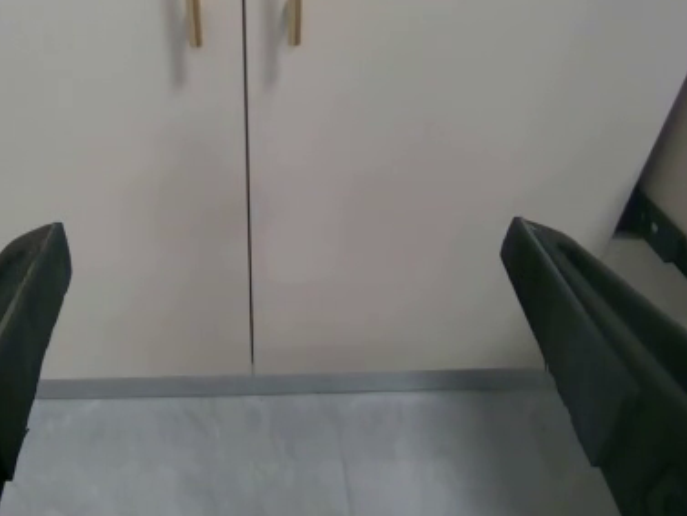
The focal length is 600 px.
1. Given the spot at pixel (361, 391) and the spot at pixel (88, 64), return the one closer to the camera.
spot at pixel (88, 64)
2. Given the spot at pixel (662, 223) and the spot at pixel (409, 371), return the one closer to the camera.
spot at pixel (662, 223)
3. Given the spot at pixel (465, 484) and the spot at pixel (420, 194), return the one closer to the camera.
spot at pixel (420, 194)
4. How far does the spot at pixel (319, 447) lie from the point of view of this shot? I need it in m. Digits only.
0.835
